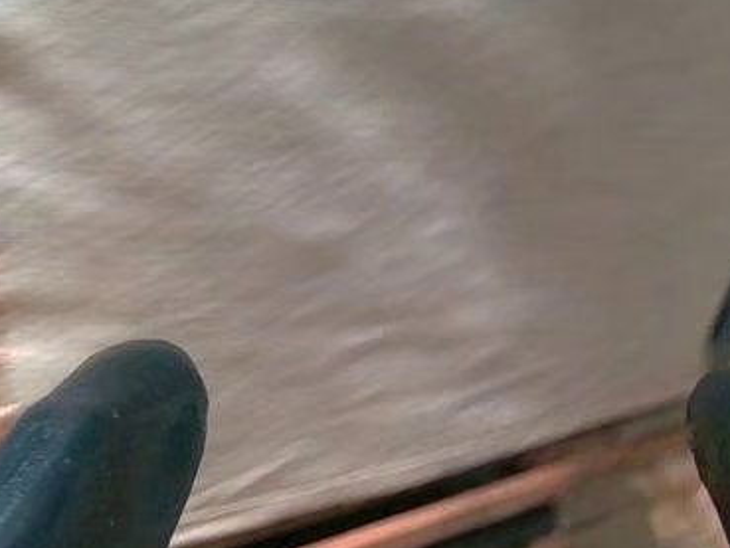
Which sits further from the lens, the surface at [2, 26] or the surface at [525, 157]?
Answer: The surface at [525, 157], it's more distant.
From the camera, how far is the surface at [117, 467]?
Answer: 7.4 cm, roughly.
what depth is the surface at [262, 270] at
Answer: About 20.5 cm.
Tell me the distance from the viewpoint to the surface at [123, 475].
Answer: Roughly 7.6 cm from the viewpoint.
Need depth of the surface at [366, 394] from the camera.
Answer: It's about 24.6 cm away.
